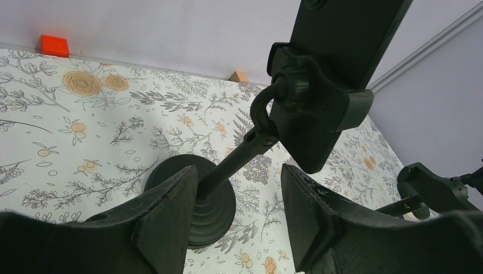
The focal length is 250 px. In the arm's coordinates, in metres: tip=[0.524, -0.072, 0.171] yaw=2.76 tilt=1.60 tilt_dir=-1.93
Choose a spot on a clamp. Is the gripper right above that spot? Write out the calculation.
Clamp: pixel (310, 108)
Where the gripper would land: (156, 245)
Offset right in the picture: about 0.024 m
Offset up in the picture: about 0.030 m
Picture right, in the arm's axes = (cos(yaw), sin(yaw)) = (cos(2.76), sin(2.76)) = (-0.928, 0.372)
Picture up, in the arm's axes = (-sin(yaw), cos(yaw)) = (-0.372, -0.928)
Move = offset right * picture right + offset up * picture up = 0.024 * (-0.928, 0.372) + 0.030 * (-0.372, -0.928) = (-0.033, -0.019) m
Goal = tip + move = (0.524, -0.072) + (-0.033, -0.019) = (0.491, -0.091) m
Length of the move = sqrt((-0.033)^2 + (-0.019)^2) = 0.038 m
Lined up (within 0.02 m)? 0.038 >= 0.02, so no
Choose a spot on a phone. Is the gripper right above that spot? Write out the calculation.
Phone: pixel (342, 34)
Where the gripper would land: (156, 245)
Offset right in the picture: about 0.016 m
Offset up in the picture: about 0.052 m
Picture right, in the arm's axes = (cos(yaw), sin(yaw)) = (cos(2.76), sin(2.76)) = (-0.928, 0.372)
Picture up, in the arm's axes = (-sin(yaw), cos(yaw)) = (-0.372, -0.928)
Move = offset right * picture right + offset up * picture up = 0.016 * (-0.928, 0.372) + 0.052 * (-0.372, -0.928) = (-0.034, -0.042) m
Goal = tip + move = (0.524, -0.072) + (-0.034, -0.042) = (0.490, -0.114) m
Length of the move = sqrt((-0.034)^2 + (-0.042)^2) = 0.054 m
Lined up (within 0.02 m)? 0.054 >= 0.02, so no
